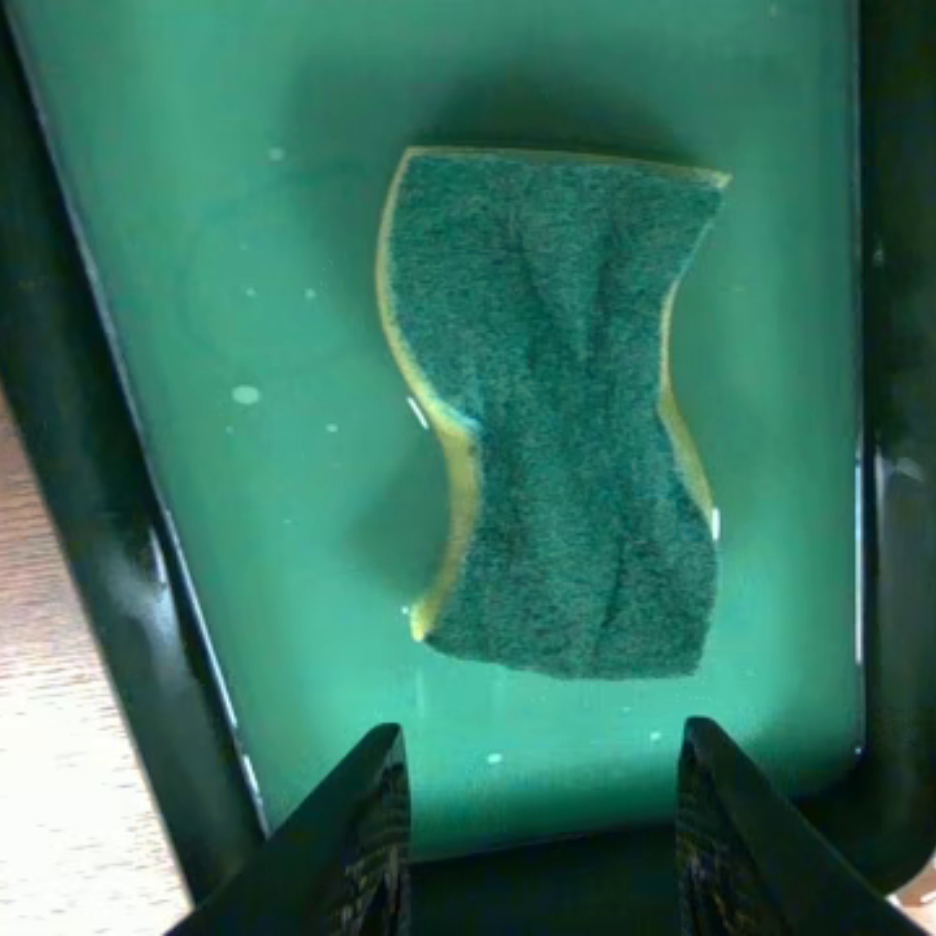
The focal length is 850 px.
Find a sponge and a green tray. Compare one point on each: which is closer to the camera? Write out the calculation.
Sponge: at (539, 243), depth ≈ 16.8 cm
Green tray: at (874, 796), depth ≈ 23.6 cm
Comparison: 16.8 < 23.6
Closer: sponge
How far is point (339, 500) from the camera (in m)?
0.21
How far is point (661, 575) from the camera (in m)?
0.20
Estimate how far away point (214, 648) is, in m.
0.22
